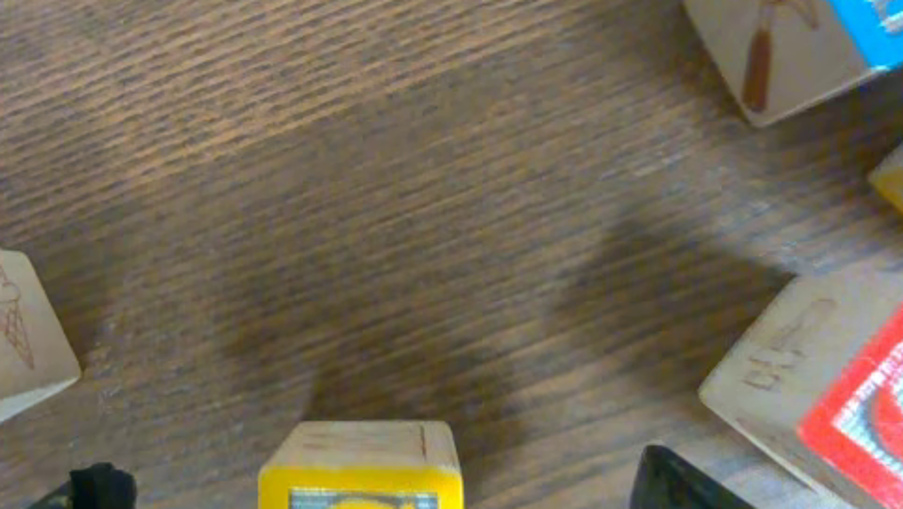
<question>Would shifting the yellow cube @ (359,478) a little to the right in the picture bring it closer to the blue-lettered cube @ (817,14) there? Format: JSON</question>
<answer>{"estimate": "yes"}</answer>
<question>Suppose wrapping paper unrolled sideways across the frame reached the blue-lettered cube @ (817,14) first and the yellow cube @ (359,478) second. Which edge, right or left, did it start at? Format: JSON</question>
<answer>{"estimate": "right"}</answer>
